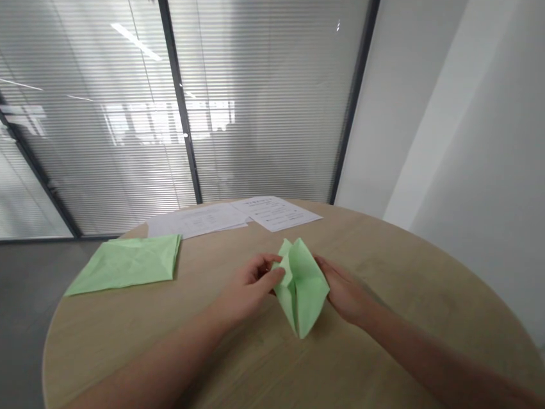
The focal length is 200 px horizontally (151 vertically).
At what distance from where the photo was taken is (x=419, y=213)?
4.136 feet

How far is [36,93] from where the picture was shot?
5043 millimetres

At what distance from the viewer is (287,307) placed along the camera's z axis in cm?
29.6

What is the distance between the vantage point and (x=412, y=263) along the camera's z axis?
0.50 meters

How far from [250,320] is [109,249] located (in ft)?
1.38

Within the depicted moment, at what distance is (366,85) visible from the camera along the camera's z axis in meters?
1.34

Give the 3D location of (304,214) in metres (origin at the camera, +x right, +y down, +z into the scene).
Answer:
(0.107, 0.045, 0.747)

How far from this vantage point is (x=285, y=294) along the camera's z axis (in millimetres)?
295

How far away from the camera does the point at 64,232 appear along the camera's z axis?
63.97 inches

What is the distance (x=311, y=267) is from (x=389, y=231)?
44.4cm

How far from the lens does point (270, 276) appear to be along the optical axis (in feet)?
0.95

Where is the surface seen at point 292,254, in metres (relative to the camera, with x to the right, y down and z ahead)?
(0.025, 0.090, 0.290)

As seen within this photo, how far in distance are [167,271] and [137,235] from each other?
24.2cm

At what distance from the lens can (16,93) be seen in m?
4.81

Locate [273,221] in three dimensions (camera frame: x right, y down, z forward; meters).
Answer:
(-0.001, 0.072, 0.676)
